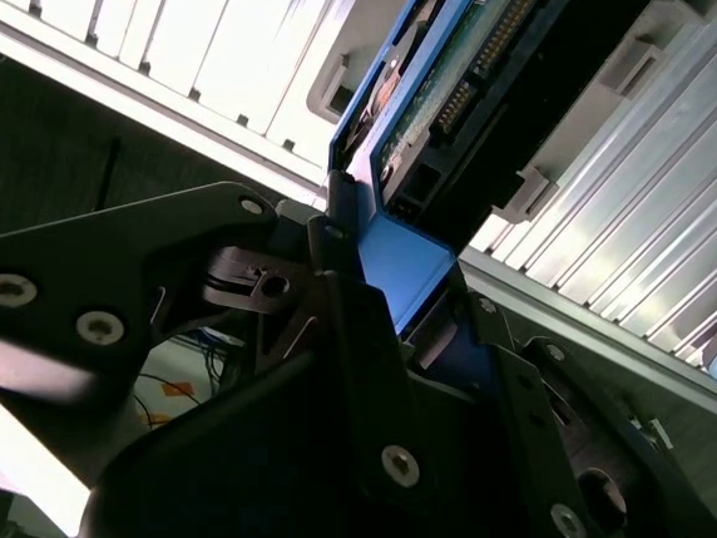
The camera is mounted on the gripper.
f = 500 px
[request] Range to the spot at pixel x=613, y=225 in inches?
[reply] 17.2
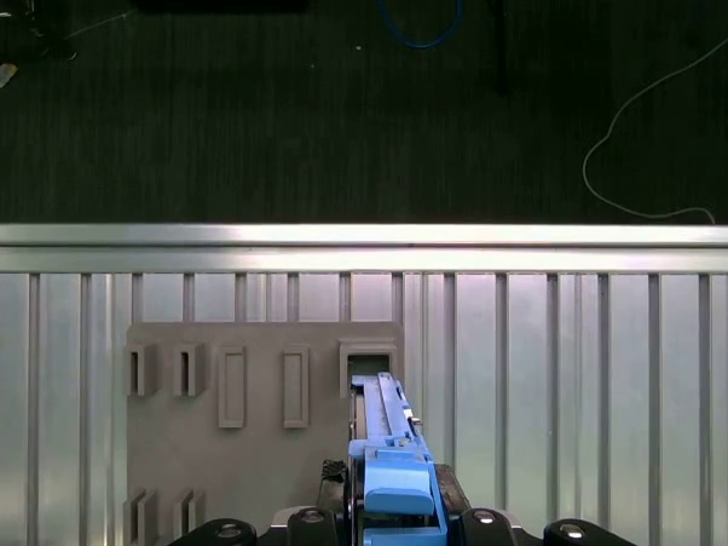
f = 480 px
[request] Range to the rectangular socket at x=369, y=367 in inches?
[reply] 13.8
